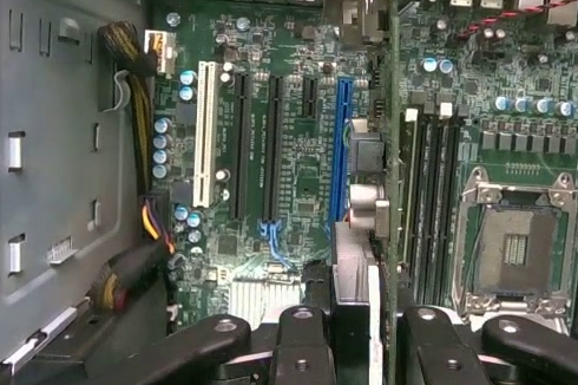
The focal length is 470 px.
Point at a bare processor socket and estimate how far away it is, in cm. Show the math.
Position in the image: (524, 243)
Edges: (454, 239), (574, 246)
Size in pixels = sqrt((574 - 454)**2 + (246 - 239)**2) = 120 px
Real size ~ 7.9 cm
Distance from the camera = focal length * real size / size in pixels = 470 * 7.9 / 120 = 30.9 cm
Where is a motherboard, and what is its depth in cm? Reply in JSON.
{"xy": [282, 67], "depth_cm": 28.4}
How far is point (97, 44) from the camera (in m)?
0.22
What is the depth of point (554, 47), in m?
0.29
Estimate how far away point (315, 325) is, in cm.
10.4
